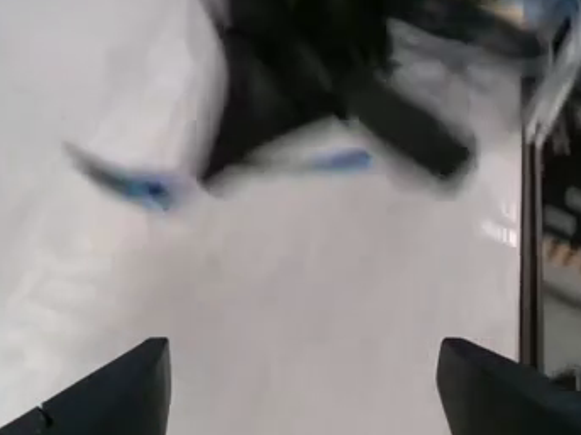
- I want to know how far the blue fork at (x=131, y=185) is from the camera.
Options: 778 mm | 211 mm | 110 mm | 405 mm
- 405 mm
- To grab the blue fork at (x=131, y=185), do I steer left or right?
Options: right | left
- left
